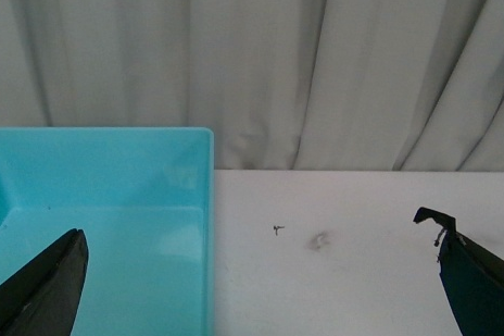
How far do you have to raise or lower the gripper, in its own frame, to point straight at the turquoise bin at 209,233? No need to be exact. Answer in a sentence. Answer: Looking through the wrist camera, the vertical separation between the gripper's forward line and the turquoise bin at 209,233 is 16 centimeters down.
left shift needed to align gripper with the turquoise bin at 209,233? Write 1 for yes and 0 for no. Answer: 1
